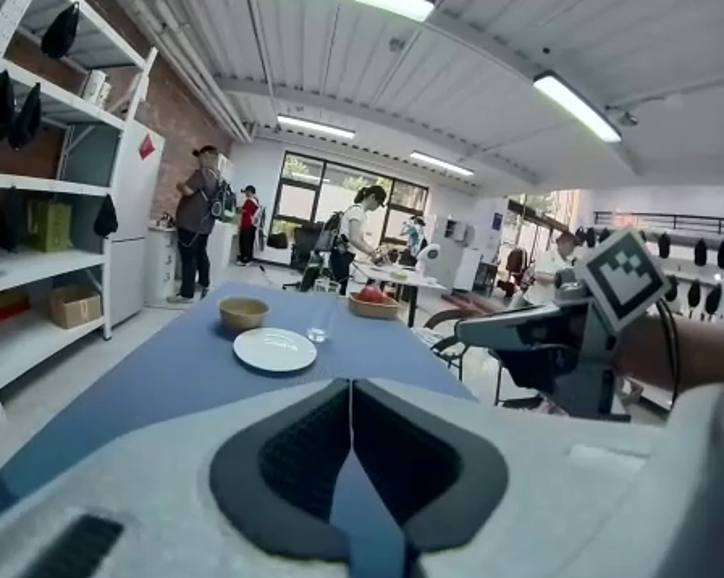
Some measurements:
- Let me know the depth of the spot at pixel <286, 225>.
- 476.5 centimeters
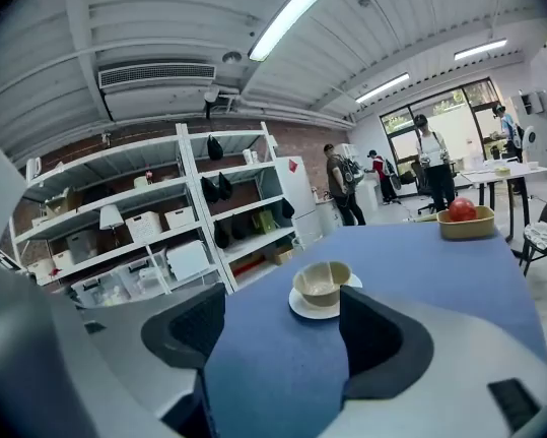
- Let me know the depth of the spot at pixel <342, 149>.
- 351.7 centimeters
